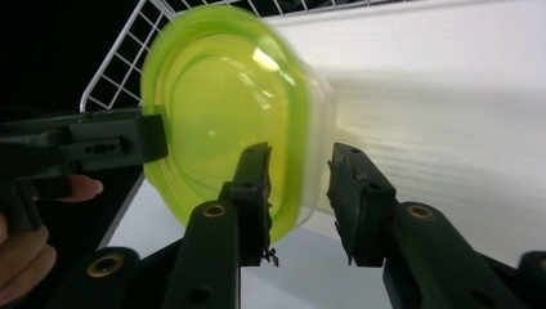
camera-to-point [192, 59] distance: 13.8 centimetres
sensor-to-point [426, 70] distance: 35.8 centimetres
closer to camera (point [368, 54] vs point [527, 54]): point [527, 54]
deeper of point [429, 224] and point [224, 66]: point [224, 66]
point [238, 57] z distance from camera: 12.5 centimetres
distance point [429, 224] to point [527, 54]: 36.9 centimetres
